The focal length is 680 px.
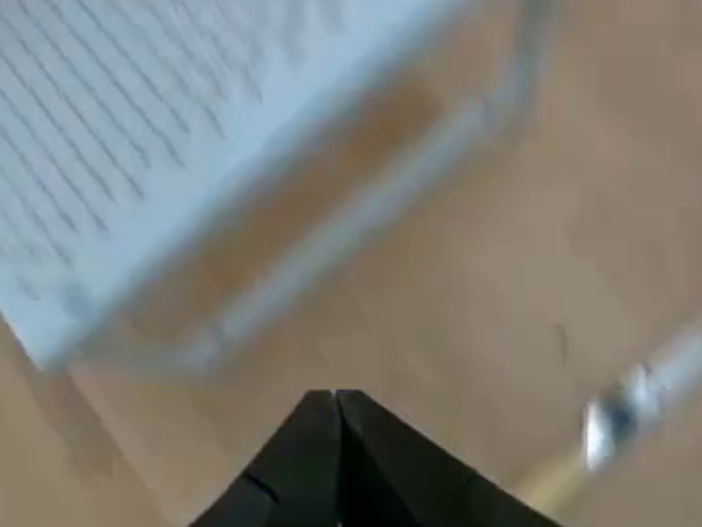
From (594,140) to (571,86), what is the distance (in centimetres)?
2.9

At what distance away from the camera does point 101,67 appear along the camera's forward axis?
0.707ft

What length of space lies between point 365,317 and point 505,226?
0.256ft

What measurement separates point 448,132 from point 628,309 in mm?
116

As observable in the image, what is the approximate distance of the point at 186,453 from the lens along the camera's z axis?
327 millimetres

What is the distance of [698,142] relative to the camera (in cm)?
32.4

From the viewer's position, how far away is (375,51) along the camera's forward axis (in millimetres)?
201

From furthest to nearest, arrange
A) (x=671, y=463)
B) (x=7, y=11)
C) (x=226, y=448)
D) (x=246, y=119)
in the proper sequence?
1. (x=226, y=448)
2. (x=671, y=463)
3. (x=7, y=11)
4. (x=246, y=119)

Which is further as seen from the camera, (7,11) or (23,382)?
(23,382)

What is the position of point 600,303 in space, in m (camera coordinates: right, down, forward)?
(0.110, 0.018, 0.315)

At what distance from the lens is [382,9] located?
204mm

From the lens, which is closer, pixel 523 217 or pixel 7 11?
pixel 7 11

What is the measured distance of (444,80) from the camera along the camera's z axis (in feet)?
1.137

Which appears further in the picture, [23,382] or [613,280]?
[23,382]

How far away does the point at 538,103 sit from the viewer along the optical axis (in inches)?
13.31

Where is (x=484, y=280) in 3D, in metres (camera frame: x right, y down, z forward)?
(0.061, 0.008, 0.325)

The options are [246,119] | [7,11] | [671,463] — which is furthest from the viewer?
[671,463]

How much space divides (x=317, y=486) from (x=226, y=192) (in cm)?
14.2

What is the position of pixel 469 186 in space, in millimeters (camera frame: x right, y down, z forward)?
(55, -36, 335)

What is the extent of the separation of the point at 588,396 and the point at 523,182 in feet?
0.336

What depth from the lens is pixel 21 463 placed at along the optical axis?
33.7cm

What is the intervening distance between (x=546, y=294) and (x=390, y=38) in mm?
162

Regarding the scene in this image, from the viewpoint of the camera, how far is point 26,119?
215 millimetres
